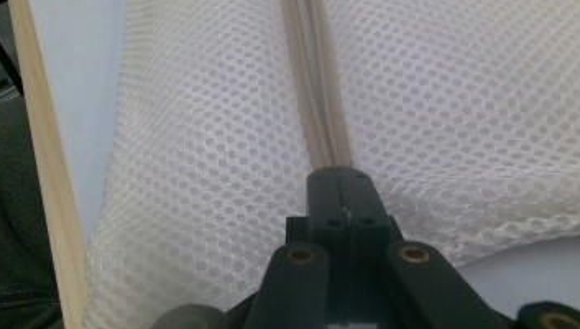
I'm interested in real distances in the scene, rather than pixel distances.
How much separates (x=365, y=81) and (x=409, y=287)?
0.082m

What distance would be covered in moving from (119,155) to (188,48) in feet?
0.184

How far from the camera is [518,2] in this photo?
0.524 ft

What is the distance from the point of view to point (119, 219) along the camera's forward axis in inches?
3.93

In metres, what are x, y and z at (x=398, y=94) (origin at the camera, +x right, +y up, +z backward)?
(0.036, 0.023, -0.119)

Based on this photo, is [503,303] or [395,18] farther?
[395,18]

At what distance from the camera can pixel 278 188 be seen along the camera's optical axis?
0.103m

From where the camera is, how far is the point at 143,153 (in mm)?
116

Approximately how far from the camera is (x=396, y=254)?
6.9 centimetres

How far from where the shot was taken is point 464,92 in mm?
117

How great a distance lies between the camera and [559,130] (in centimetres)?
9.9

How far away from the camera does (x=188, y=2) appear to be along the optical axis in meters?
0.175

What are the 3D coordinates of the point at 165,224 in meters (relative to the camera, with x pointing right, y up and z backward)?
(-0.034, -0.016, -0.097)

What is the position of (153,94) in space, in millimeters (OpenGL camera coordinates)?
(-51, 26, -137)

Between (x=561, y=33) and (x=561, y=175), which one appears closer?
(x=561, y=175)

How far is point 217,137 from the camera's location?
0.366 ft

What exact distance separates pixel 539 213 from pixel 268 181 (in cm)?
7.3

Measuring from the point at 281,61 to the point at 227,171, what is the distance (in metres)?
0.056

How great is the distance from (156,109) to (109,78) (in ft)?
0.238

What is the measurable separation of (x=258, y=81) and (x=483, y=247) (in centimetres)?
8.9
